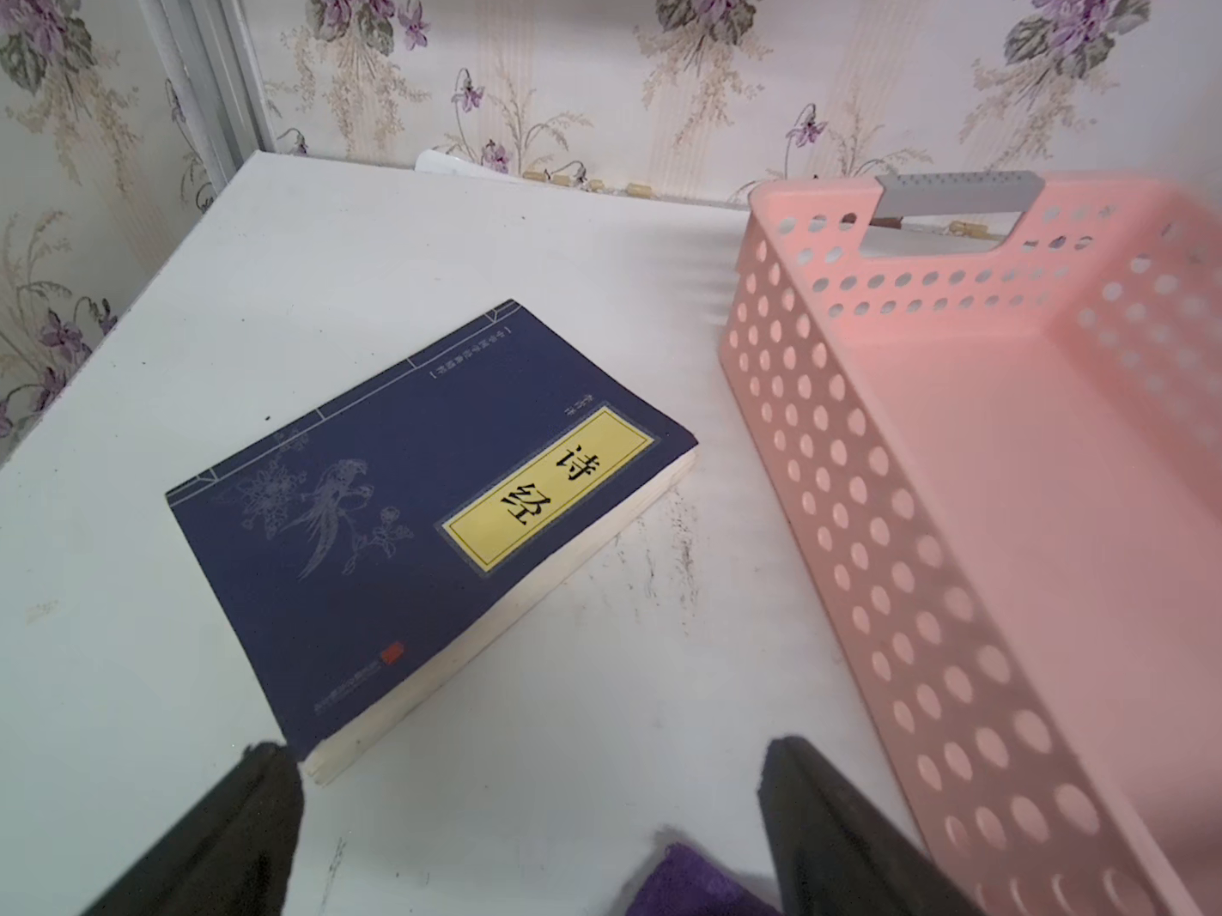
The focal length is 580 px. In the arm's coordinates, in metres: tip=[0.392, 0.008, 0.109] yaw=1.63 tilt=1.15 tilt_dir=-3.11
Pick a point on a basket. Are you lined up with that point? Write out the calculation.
Basket: pixel (1059, 429)
Going straight down, the gripper lands at: (514, 845)
Offset right in the image ≈ 0.259 m
Offset up in the image ≈ 0.158 m
Image right, in the arm's axes = (cos(yaw), sin(yaw)) = (cos(1.63), sin(1.63)) = (-0.059, 0.998)
Image up, in the arm's axes = (-sin(yaw), cos(yaw)) = (-0.998, -0.059)
Move = offset right × image right + offset up × image up = 0.259 × (-0.059, 0.998) + 0.158 × (-0.998, -0.059) = (-0.173, 0.249) m
Goal = tip + move = (0.392, 0.008) + (-0.173, 0.249) = (0.219, 0.257) m
Distance to move = √((-0.173)² + 0.249²) = 0.303 m
Lined up (within 0.02 m)? 0.303 ≥ 0.02, so no
